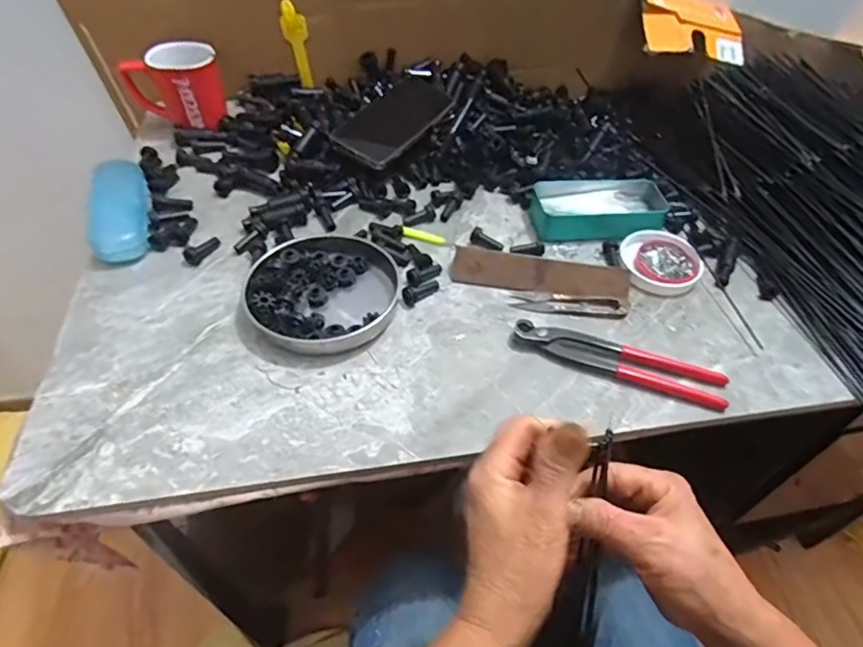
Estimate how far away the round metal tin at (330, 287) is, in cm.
50.1
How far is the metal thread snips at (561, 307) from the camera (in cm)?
53.2
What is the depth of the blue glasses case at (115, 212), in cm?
54.7
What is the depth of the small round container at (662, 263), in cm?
57.4
